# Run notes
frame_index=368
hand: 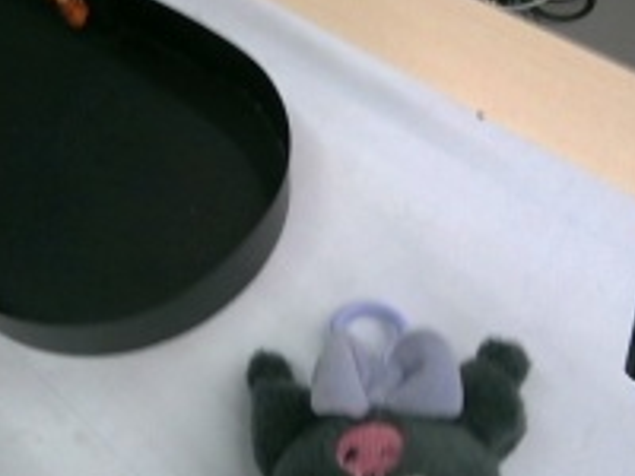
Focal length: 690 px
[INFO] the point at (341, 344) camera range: 21.2 centimeters
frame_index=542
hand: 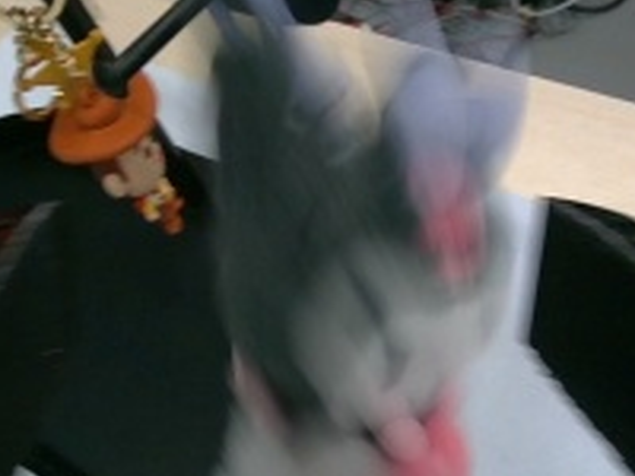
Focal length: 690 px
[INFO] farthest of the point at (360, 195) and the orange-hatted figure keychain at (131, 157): The orange-hatted figure keychain at (131, 157)
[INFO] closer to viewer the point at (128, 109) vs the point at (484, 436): The point at (128, 109)
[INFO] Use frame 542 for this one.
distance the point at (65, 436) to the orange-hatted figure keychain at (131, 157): 13.9 centimeters
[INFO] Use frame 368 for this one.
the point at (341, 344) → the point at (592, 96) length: 20.6 centimeters
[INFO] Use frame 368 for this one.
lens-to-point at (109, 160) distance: 29.4 centimeters
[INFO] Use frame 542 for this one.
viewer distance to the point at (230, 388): 28.7 centimeters
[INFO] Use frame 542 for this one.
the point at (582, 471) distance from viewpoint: 25.6 centimeters
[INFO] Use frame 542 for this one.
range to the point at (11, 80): 42.3 centimeters
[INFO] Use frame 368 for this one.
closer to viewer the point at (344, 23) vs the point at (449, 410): The point at (449, 410)
